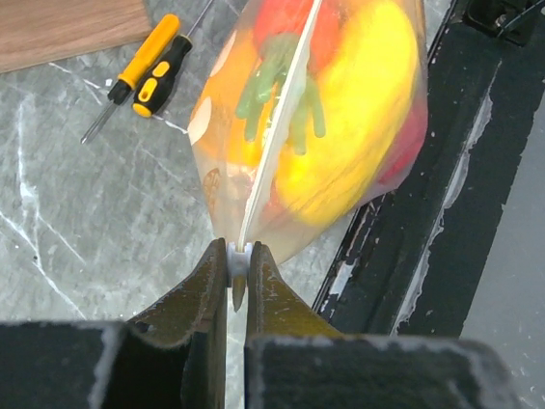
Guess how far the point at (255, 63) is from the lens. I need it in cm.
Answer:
19.5 cm
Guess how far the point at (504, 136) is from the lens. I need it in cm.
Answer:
40.3 cm
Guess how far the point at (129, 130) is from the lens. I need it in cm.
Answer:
37.0 cm
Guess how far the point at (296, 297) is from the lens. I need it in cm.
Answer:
9.5 cm
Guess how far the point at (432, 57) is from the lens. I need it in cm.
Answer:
41.8 cm
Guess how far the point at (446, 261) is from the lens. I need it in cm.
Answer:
37.2 cm
